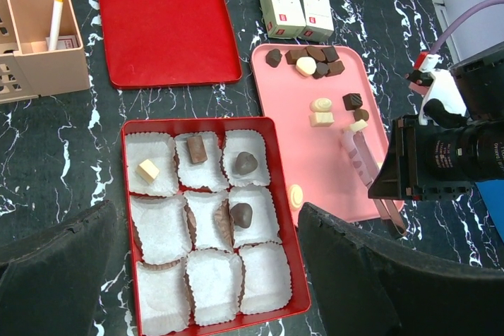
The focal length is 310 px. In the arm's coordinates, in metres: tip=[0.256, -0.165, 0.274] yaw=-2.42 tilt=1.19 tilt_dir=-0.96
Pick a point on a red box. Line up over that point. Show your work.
Red box: at (180, 126)
Where the gripper would land: (155, 244)
Offset right in the image ~ 0.022 m
Offset up in the image ~ 0.146 m
Image right, in the arm's axes = (cos(yaw), sin(yaw)) = (cos(-2.42), sin(-2.42)) = (-0.751, -0.661)
Image up, in the arm's axes = (-sin(yaw), cos(yaw)) = (0.661, -0.751)
Move = offset right * image right + offset up * image up = 0.022 * (-0.751, -0.661) + 0.146 * (0.661, -0.751) = (0.080, -0.124) m
Target = tip + move = (0.256, -0.165) + (0.080, -0.124) = (0.336, -0.289) m
Distance to move = sqrt(0.080**2 + (-0.124)**2) = 0.148 m
Lined up to begin with (within 0.02 m)? 0.148 >= 0.02, so no
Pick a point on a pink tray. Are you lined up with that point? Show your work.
Pink tray: at (319, 169)
Where the gripper would land: (155, 244)
Offset right in the image ~ 0.248 m
Offset up in the image ~ 0.117 m
Image right, in the arm's axes = (cos(yaw), sin(yaw)) = (cos(-2.42), sin(-2.42)) = (-0.751, -0.661)
Image up, in the arm's axes = (-sin(yaw), cos(yaw)) = (0.661, -0.751)
Move = offset right * image right + offset up * image up = 0.248 * (-0.751, -0.661) + 0.117 * (0.661, -0.751) = (-0.109, -0.252) m
Target = tip + move = (0.256, -0.165) + (-0.109, -0.252) = (0.147, -0.417) m
Distance to move = sqrt((-0.109)**2 + (-0.252)**2) = 0.275 m
Lined up (within 0.02 m)? 0.275 >= 0.02, so no
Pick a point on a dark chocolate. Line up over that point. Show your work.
Dark chocolate: at (240, 212)
Where the gripper would land: (155, 244)
Offset right in the image ~ 0.107 m
Offset up in the image ~ 0.042 m
Image right, in the arm's axes = (cos(yaw), sin(yaw)) = (cos(-2.42), sin(-2.42)) = (-0.751, -0.661)
Image up, in the arm's axes = (-sin(yaw), cos(yaw)) = (0.661, -0.751)
Move = offset right * image right + offset up * image up = 0.107 * (-0.751, -0.661) + 0.042 * (0.661, -0.751) = (-0.053, -0.102) m
Target = tip + move = (0.256, -0.165) + (-0.053, -0.102) = (0.203, -0.267) m
Distance to move = sqrt((-0.053)**2 + (-0.102)**2) = 0.115 m
Lined up to begin with (within 0.02 m)? 0.115 >= 0.02, so no
